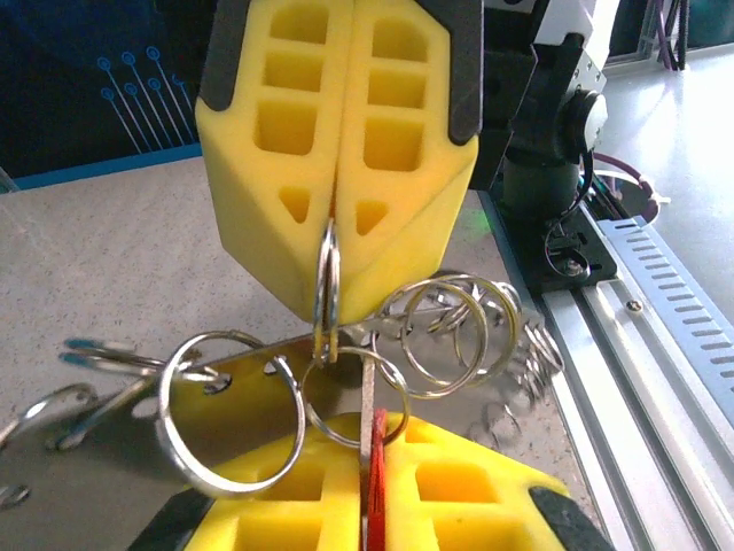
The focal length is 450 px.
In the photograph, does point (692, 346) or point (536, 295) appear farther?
point (536, 295)

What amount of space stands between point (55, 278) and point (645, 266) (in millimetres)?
581

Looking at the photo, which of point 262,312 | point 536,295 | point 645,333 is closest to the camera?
point 645,333

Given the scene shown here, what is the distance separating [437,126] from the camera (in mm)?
78

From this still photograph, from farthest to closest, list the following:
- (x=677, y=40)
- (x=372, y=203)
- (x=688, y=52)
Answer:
(x=688, y=52)
(x=677, y=40)
(x=372, y=203)

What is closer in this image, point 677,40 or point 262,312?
point 262,312

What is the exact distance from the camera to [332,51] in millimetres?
80

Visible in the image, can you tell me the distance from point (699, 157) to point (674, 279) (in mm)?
186

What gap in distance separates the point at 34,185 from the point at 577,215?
78.5 centimetres

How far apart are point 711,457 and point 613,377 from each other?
64mm

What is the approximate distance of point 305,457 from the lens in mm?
72

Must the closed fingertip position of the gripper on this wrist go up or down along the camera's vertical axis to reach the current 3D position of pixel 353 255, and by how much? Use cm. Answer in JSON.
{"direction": "up", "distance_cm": 3.7}

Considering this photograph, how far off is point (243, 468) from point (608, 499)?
24.7 centimetres

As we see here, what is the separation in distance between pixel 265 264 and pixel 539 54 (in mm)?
303

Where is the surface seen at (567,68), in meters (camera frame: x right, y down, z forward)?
(0.133, -0.137, 0.294)

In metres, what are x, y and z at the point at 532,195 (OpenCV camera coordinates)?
(0.139, -0.066, 0.374)

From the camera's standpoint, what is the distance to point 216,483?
64mm

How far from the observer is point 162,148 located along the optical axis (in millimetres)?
706

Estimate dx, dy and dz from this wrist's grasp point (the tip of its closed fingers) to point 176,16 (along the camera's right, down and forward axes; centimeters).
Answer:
(-4.9, -9.9, 1.8)

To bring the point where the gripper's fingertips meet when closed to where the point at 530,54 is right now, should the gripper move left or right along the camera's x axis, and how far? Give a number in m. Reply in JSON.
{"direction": "right", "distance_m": 0.044}

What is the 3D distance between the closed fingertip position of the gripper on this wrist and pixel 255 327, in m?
0.304

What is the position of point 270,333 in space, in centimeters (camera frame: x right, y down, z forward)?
(-8.1, 4.9, 37.3)

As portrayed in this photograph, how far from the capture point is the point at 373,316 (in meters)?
0.084

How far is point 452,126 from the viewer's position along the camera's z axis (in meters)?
0.078

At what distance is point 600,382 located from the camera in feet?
0.949

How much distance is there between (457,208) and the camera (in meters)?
0.084
